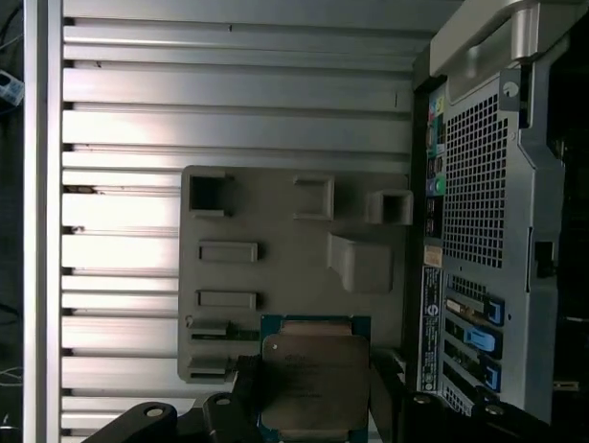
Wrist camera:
What's the depth of the clamped cpu near (315, 388) in this frame (inches)? Answer: 5.7 inches
Point (402, 118) or point (328, 378): which one is farther away from the camera? Answer: Point (402, 118)
I need the actual distance from point (193, 64) to the clamped cpu near (315, 388), not the on-screen one. Report lengths in inches. Answer: 12.7 inches
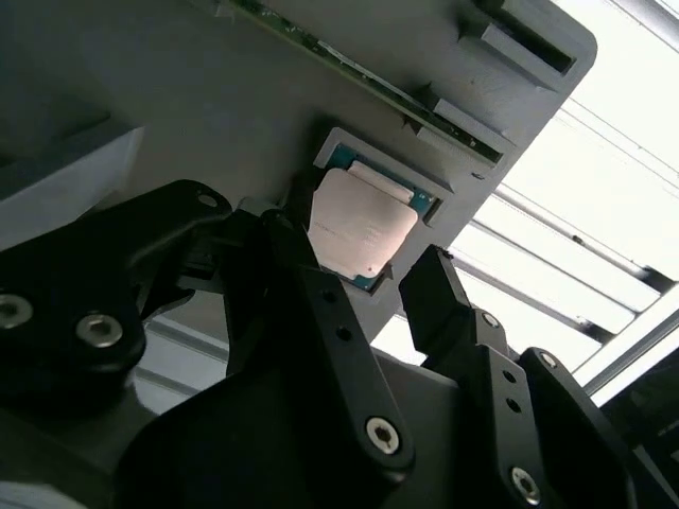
What's the depth of the cpu near (361, 227) in this frame (inches)? Answer: 6.9 inches
Point (332, 182) or point (218, 226): which one is farther away from the camera? Answer: Point (332, 182)
I need the actual distance from the cpu near (361, 227) to point (495, 469), not the on-screen one. Report lengths in inches. Answer: 4.7 inches
